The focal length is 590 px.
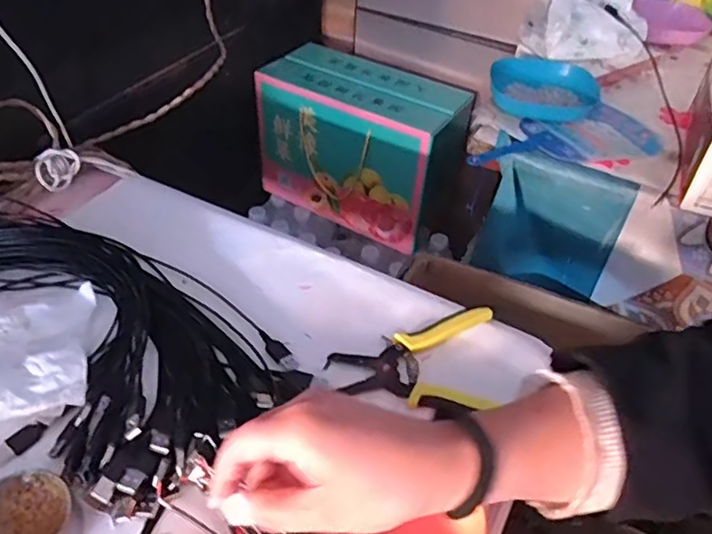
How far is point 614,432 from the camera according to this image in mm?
311

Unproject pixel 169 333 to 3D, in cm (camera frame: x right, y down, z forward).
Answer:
(-15.4, 5.5, 48.4)

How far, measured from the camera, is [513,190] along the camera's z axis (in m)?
0.721

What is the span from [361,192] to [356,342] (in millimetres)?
511

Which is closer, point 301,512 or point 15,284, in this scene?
point 301,512

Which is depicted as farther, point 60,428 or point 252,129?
point 252,129

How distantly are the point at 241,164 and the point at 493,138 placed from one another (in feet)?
1.746

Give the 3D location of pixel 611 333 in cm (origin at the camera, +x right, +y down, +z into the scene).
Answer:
(33.9, 8.9, 77.7)

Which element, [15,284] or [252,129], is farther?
[252,129]

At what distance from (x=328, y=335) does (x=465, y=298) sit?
0.385 m

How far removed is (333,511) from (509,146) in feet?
1.692

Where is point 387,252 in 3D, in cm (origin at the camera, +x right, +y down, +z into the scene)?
(5.4, -2.6, 101.3)

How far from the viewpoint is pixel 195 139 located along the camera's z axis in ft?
3.452

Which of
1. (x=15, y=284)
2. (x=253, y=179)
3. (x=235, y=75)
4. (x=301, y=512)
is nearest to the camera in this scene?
(x=301, y=512)

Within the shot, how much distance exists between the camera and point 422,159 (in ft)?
2.859

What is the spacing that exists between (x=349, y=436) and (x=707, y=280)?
1.822 feet

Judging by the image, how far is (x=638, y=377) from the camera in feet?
1.067

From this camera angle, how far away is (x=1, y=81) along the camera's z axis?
0.582 meters

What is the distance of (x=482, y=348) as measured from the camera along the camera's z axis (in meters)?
0.502

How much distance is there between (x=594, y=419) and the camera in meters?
0.313

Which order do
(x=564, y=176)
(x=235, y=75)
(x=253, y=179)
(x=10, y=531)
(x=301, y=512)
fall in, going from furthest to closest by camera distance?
(x=253, y=179) → (x=235, y=75) → (x=564, y=176) → (x=10, y=531) → (x=301, y=512)

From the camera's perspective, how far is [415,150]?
34.10 inches

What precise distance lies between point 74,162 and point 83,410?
1.040 feet
